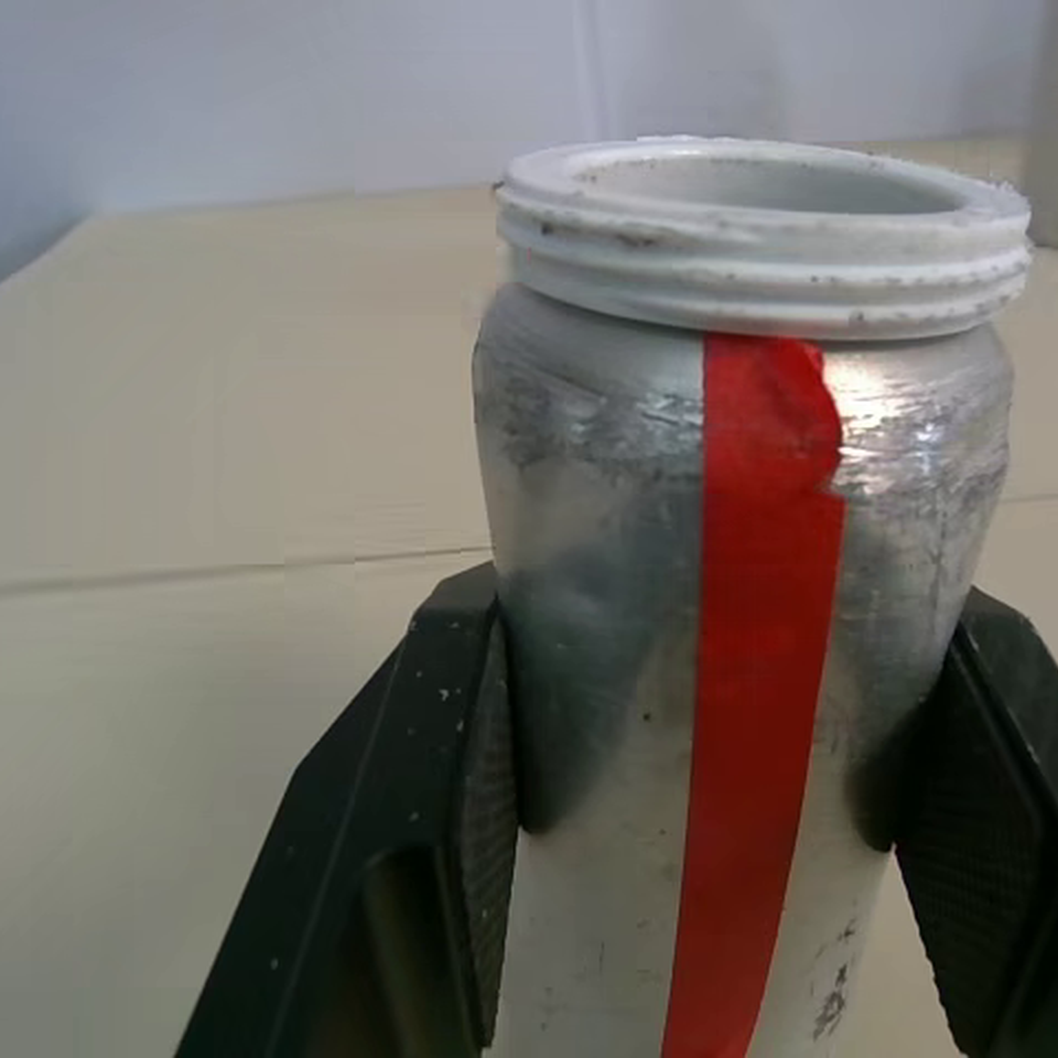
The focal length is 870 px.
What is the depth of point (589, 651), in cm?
6.6
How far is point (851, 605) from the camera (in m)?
0.062
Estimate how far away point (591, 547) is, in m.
0.063
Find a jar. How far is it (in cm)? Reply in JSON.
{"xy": [748, 554], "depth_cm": 6.0}
